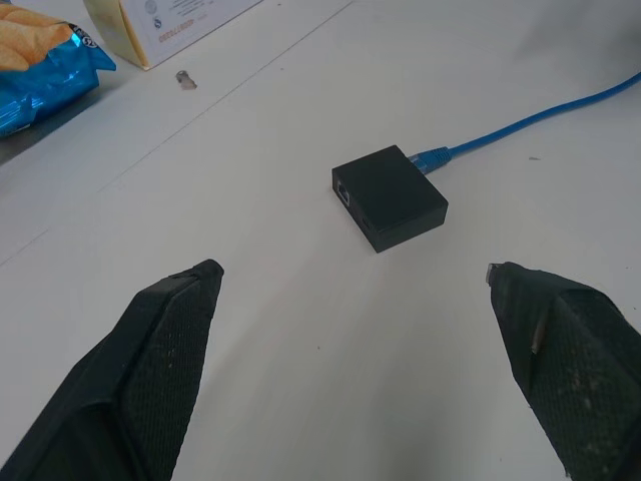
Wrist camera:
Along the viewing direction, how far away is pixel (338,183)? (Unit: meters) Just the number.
0.236

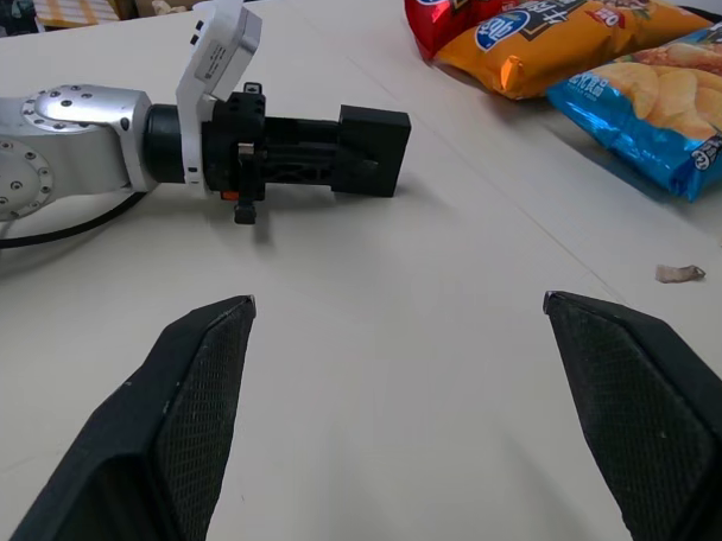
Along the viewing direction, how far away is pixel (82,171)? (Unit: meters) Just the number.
0.260

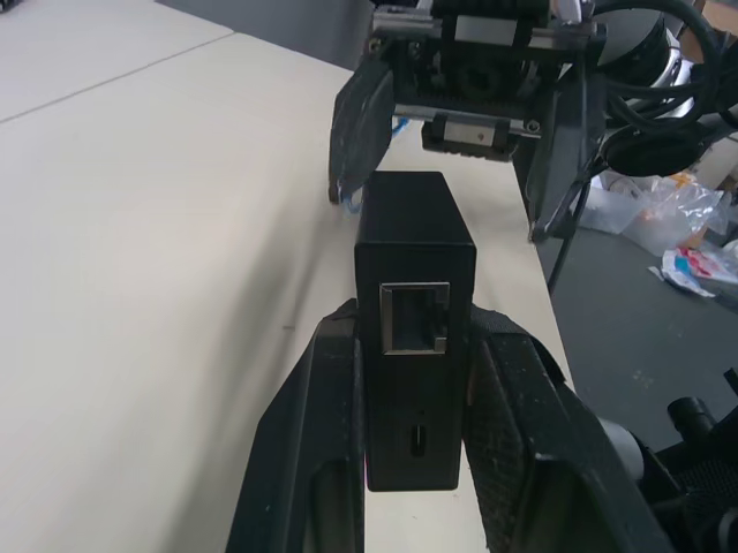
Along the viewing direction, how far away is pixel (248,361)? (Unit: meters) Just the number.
0.211

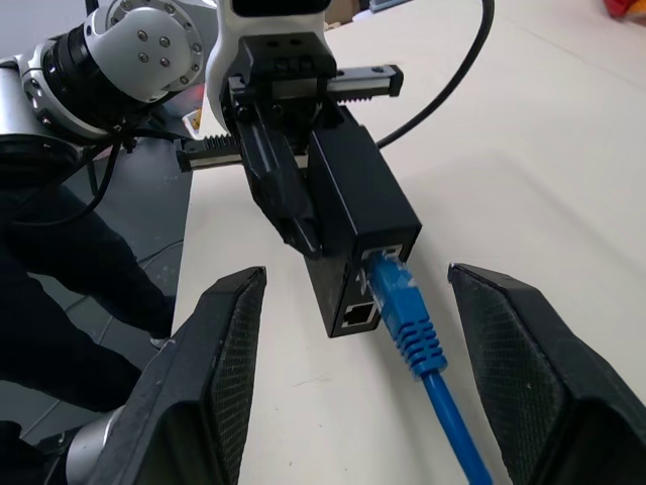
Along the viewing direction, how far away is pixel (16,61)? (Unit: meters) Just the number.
0.243

